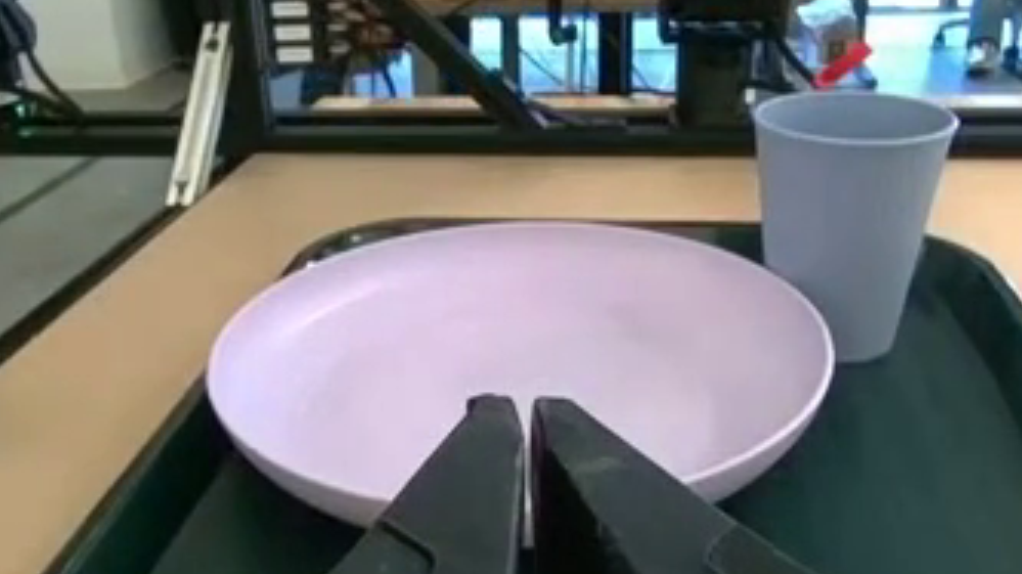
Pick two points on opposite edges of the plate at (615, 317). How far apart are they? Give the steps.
Actual span ≈ 23.7 cm
Opposite edges: (210, 389), (828, 346)
Apparent span = √((828 - 210)² + (389 - 346)²) = 619 px
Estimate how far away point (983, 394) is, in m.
0.420
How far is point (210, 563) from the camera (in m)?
0.348
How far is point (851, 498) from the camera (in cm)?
35.8
